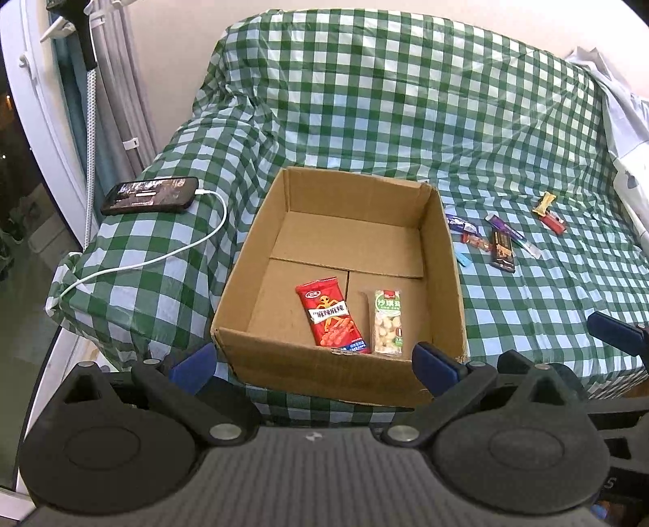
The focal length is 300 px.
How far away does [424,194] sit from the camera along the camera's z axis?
505 millimetres

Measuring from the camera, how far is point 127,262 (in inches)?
12.96

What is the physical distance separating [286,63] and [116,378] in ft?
2.607

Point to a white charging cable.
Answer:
(163, 257)

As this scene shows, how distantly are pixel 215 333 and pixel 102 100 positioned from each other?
773 mm

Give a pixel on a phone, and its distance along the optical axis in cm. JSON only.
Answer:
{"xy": [150, 196], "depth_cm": 40.2}

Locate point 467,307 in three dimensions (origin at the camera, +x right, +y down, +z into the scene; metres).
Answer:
(0.260, 0.063, 0.469)

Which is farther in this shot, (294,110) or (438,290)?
(294,110)

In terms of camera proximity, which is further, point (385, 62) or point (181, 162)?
point (385, 62)

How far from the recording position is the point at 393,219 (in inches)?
22.13

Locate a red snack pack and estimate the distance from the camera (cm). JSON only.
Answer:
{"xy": [334, 316], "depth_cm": 42.5}

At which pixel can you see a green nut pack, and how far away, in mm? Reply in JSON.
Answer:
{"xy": [388, 322], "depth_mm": 397}

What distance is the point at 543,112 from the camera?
616 millimetres

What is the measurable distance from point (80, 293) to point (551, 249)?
0.897m

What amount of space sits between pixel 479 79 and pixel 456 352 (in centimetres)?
74.0

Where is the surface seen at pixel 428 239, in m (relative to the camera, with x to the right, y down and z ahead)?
(0.198, -0.056, 0.501)

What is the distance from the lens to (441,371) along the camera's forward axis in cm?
10.6

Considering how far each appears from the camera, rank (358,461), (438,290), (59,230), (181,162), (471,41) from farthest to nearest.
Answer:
1. (59,230)
2. (471,41)
3. (181,162)
4. (438,290)
5. (358,461)

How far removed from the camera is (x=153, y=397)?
72mm

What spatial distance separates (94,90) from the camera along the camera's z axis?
50.0cm

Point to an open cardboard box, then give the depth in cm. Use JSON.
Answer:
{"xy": [442, 260], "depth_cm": 41.7}

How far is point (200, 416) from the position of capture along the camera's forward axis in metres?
0.064

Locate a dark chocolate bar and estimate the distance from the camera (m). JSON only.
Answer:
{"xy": [502, 249], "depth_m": 0.549}
